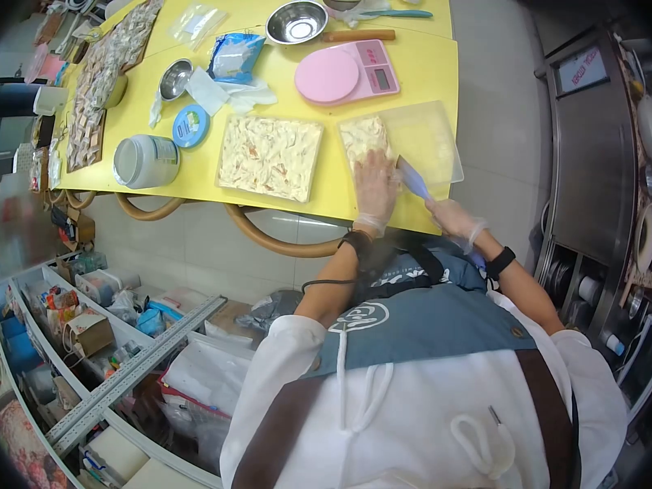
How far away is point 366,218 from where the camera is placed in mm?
456

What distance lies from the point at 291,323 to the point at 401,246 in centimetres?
26.8

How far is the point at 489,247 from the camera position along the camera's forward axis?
1.092 ft

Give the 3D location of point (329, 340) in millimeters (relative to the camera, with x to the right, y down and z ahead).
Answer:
(3, 98, 243)

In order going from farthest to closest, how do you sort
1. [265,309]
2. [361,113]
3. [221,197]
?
1. [265,309]
2. [221,197]
3. [361,113]

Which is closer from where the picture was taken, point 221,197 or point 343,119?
point 343,119

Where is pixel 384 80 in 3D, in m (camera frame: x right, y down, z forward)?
(0.127, -0.358, 0.451)

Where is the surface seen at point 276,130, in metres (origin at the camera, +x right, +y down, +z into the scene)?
(-0.108, -0.249, 0.499)

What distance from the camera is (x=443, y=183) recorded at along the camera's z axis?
501 mm

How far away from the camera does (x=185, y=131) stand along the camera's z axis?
539 millimetres

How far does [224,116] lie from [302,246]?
0.39 metres

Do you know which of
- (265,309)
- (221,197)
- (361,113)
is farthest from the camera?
(265,309)

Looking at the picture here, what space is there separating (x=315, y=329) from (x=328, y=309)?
6.0 centimetres

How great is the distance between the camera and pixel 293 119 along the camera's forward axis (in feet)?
1.65

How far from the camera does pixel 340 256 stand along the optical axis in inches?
16.46

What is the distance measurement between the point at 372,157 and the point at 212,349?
1106mm

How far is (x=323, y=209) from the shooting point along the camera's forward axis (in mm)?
550

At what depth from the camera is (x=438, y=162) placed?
485mm

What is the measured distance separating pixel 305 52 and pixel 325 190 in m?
0.35

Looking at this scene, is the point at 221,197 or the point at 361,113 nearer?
the point at 361,113

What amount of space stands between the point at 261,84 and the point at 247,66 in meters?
0.06

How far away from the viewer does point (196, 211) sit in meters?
1.55
